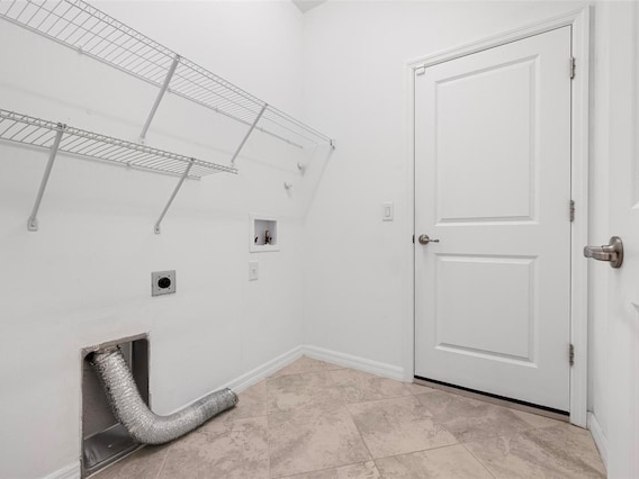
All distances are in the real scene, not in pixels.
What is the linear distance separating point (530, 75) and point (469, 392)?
5.77 ft

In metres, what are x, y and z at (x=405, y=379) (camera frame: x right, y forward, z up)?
(0.54, 1.90, -0.88)

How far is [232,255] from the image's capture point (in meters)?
1.79

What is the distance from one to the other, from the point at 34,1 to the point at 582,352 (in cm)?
265

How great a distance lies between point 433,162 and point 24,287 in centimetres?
195

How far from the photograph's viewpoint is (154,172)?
143 centimetres

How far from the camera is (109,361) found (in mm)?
1240

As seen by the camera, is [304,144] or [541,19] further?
[304,144]

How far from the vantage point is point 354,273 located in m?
2.12

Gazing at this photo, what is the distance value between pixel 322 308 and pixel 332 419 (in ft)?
2.79

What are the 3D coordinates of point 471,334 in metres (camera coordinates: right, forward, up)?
(0.88, 1.73, -0.55)

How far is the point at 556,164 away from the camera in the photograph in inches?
58.7

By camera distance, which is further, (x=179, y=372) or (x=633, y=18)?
(x=179, y=372)

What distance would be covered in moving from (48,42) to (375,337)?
211 cm

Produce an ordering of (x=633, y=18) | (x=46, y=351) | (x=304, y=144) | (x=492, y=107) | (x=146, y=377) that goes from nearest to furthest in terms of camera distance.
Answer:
1. (x=633, y=18)
2. (x=46, y=351)
3. (x=146, y=377)
4. (x=492, y=107)
5. (x=304, y=144)

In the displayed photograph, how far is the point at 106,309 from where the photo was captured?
127 cm

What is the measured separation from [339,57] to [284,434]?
2.35m

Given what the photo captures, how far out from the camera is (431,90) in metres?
1.83

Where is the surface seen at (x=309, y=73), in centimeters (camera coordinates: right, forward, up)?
(-7, 232, 126)

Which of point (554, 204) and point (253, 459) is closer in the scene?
point (253, 459)

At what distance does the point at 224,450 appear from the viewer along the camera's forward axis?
1.31m

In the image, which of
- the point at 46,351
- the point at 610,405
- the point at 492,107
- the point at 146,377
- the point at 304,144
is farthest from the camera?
the point at 304,144

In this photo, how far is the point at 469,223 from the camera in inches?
68.3
